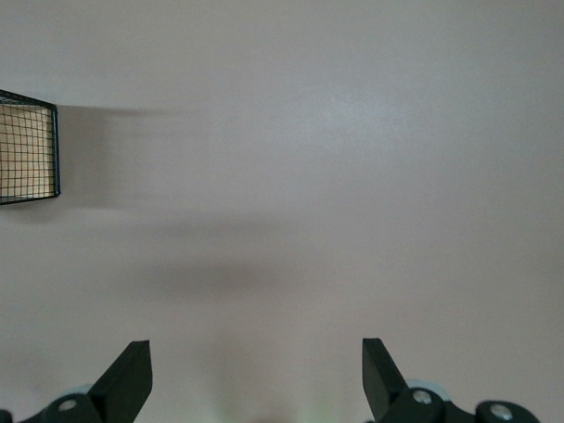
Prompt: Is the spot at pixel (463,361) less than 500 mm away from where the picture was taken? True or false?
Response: False

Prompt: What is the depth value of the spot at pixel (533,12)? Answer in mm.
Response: 573 mm

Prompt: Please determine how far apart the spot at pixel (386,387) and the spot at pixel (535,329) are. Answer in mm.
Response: 704 mm

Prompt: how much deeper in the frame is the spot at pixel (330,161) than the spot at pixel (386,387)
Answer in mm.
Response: 501 mm

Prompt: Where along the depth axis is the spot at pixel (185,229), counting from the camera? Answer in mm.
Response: 639 mm

